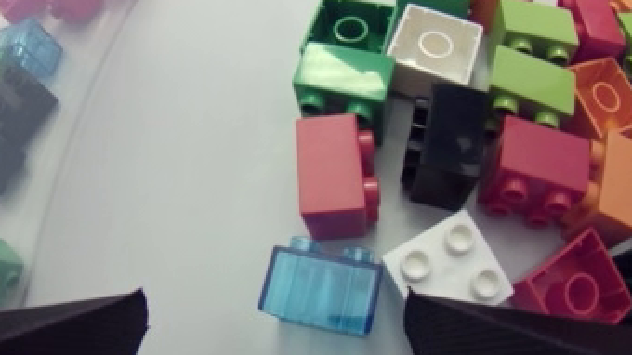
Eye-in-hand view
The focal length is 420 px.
The translucent blue brick near column 322, row 285 is approximately 0.021 m in width.
The longest measurement of the translucent blue brick near column 322, row 285 is around 0.031 m.
Measured from the camera, the translucent blue brick near column 322, row 285 is 0.112 m away.
